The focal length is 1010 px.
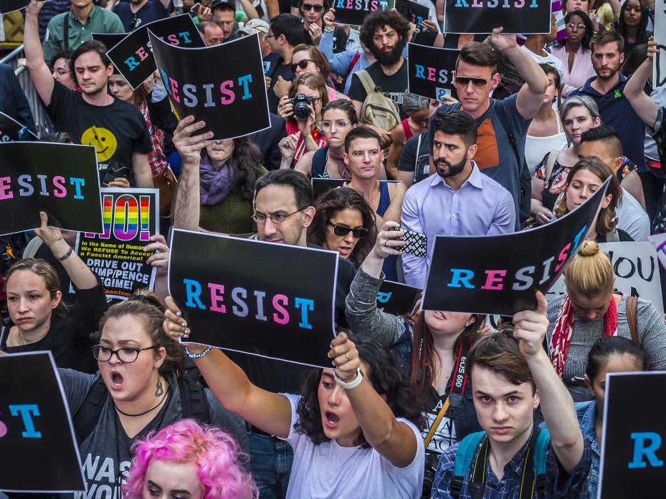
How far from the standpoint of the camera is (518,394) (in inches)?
135

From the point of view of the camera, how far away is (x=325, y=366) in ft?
10.9

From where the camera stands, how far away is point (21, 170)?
4888mm

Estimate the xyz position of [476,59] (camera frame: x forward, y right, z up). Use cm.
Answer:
(607, 86, 115)

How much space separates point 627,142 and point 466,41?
1747 millimetres

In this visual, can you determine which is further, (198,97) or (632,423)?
(198,97)

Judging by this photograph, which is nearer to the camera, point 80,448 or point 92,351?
point 80,448

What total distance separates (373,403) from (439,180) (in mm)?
2549

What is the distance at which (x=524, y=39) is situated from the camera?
983cm

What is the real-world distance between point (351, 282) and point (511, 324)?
0.74 m

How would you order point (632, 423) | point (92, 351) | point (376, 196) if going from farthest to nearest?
point (376, 196), point (92, 351), point (632, 423)

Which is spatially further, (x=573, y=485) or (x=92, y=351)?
(x=92, y=351)

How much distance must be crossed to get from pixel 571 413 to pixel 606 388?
35cm

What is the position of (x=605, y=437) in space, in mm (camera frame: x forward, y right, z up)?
(2823, 762, -526)

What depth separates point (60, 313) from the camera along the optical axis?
4.76 m

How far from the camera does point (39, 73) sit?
22.3 feet

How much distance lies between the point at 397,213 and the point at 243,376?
2.49m

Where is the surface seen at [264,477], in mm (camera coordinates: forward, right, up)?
(4172, -284, -950)

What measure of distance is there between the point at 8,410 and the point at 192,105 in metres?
2.32

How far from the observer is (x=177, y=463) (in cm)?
328

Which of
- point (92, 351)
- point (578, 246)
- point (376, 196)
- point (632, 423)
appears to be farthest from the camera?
point (376, 196)

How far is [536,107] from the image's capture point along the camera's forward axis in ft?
19.8

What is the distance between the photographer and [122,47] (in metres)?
6.90
